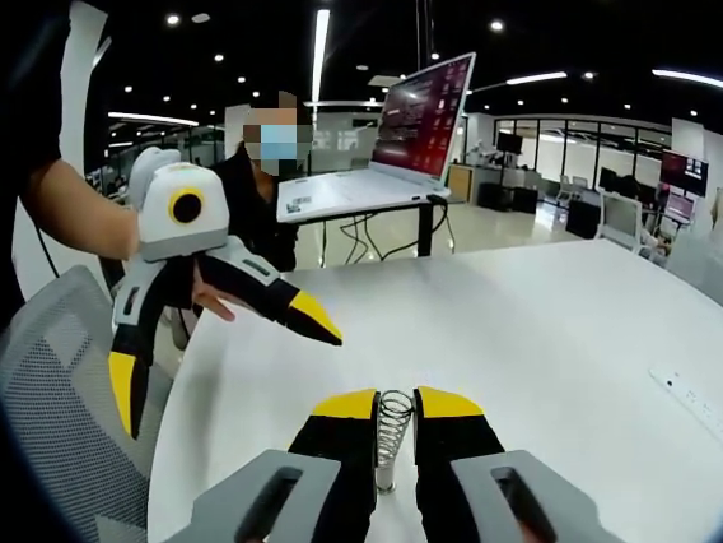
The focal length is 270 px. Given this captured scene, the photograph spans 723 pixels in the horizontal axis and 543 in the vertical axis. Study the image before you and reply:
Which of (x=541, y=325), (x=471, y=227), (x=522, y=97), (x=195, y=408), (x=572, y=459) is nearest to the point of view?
(x=572, y=459)

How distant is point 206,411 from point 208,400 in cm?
1.4

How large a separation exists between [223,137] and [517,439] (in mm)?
6234

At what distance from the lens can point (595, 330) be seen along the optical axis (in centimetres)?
28.6

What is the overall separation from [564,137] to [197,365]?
6320mm

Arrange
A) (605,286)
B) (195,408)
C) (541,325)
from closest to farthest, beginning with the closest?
(195,408), (541,325), (605,286)

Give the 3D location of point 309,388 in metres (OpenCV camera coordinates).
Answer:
(-0.054, 0.118, 0.254)

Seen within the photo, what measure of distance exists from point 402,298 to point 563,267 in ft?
1.338

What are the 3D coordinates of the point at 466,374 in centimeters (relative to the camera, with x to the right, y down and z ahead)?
(11.0, 11.0, 25.9)

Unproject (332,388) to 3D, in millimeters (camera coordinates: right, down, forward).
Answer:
(-31, 117, 254)

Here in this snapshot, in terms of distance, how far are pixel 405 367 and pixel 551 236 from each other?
13.724ft

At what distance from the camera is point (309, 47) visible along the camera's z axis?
9.946 ft

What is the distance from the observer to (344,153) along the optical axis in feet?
16.898

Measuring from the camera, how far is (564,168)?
4203 millimetres

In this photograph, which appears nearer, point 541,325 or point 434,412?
point 434,412

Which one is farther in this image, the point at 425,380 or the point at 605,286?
the point at 605,286

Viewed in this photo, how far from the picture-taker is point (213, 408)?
0.719 ft

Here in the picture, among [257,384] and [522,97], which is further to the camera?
[522,97]

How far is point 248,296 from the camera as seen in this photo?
0.639ft

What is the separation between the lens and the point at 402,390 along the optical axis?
24.7 cm

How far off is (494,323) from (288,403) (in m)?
0.281

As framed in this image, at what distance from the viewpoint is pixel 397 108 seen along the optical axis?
0.529 metres

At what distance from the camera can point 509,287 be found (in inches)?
16.73
